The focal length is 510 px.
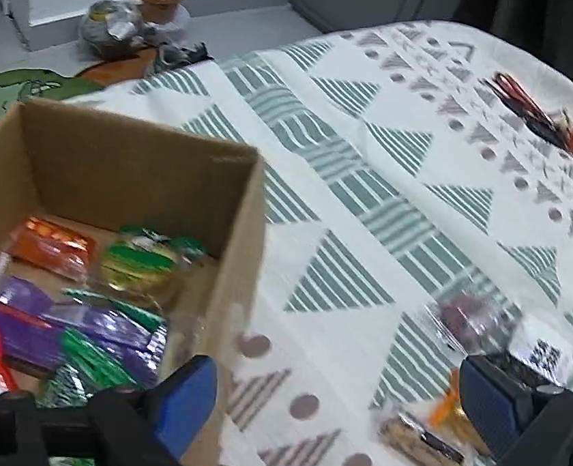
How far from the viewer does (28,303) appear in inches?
9.55

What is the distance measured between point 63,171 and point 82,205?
26mm

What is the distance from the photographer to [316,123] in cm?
44.4

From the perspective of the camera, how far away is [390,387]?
28.8 centimetres

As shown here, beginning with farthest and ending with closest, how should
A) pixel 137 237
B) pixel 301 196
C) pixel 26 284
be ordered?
pixel 301 196
pixel 137 237
pixel 26 284

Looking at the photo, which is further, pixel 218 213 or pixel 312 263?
pixel 312 263

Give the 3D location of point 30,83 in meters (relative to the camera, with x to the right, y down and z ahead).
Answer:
(-0.618, -0.354, 1.067)

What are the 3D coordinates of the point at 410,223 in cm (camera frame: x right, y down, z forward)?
(9.6, -0.8, 38.6)

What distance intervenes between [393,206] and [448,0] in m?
1.05

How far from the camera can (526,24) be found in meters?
0.69

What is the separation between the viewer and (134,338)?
0.24 metres

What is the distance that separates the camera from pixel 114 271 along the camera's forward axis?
26.5 centimetres

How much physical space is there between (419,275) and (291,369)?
126 millimetres

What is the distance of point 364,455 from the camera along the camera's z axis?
9.88 inches

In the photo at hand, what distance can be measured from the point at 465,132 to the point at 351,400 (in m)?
0.32

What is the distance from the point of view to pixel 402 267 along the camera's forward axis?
0.35m

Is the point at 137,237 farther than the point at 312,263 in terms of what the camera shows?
No

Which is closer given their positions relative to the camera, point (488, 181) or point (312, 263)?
point (312, 263)

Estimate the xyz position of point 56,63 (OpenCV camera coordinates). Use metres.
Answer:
(-0.590, -0.427, 1.146)

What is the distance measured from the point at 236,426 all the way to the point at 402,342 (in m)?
0.12

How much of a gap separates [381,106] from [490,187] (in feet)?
0.43

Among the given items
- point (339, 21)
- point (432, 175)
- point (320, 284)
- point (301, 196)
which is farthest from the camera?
point (339, 21)

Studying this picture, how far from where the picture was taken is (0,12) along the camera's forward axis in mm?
1246
